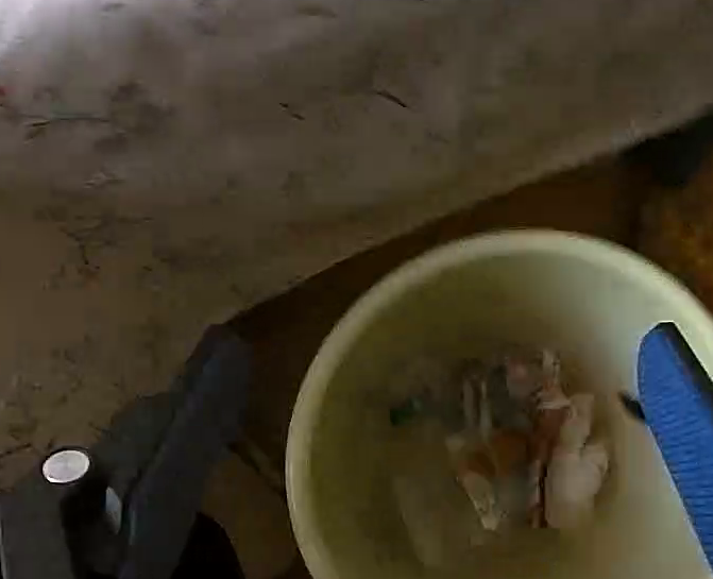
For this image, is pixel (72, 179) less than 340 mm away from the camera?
yes
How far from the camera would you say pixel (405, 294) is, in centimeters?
around 31.0 cm
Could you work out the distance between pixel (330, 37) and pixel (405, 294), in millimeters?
around 162 mm
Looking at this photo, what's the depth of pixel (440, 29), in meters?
around 0.180 m
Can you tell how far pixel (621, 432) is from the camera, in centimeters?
around 40.0 cm
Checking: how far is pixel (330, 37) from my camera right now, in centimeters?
around 16.7 cm
